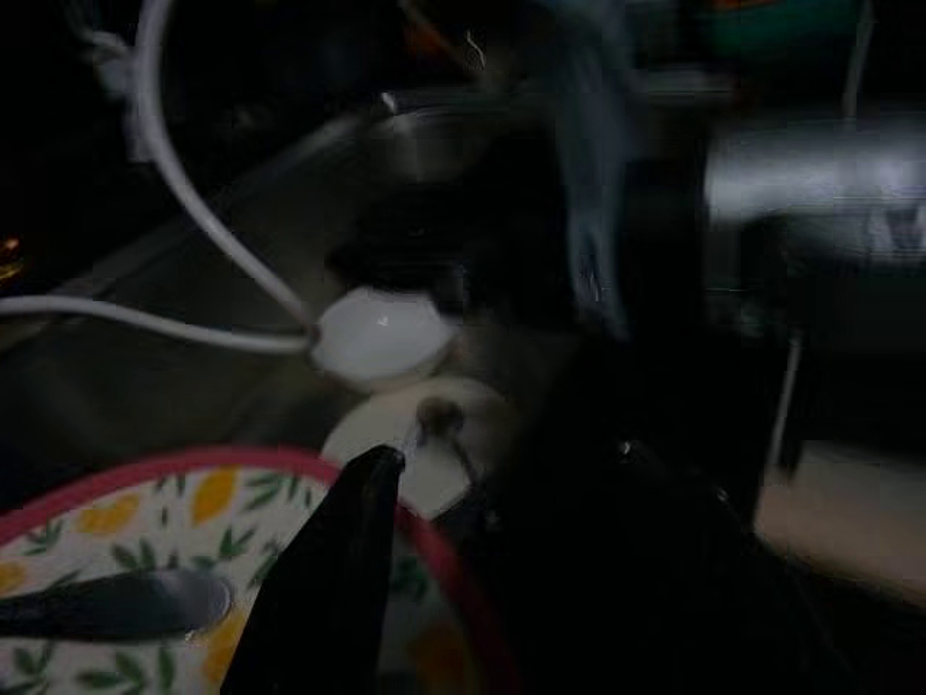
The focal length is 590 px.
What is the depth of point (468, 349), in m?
0.583
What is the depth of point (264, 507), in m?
0.175
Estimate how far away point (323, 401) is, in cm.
54.9
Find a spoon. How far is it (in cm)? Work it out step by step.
Location: (102, 600)
Edge pixels: (113, 575), (117, 641)
Span in pixels = √((117 − 113)² + (641 − 575)²) = 66 px
Physical span ≈ 1.8 cm
Depth = focal length × physical span ÷ span in pixels = 590 × 1.8 ÷ 66 = 16.1 cm
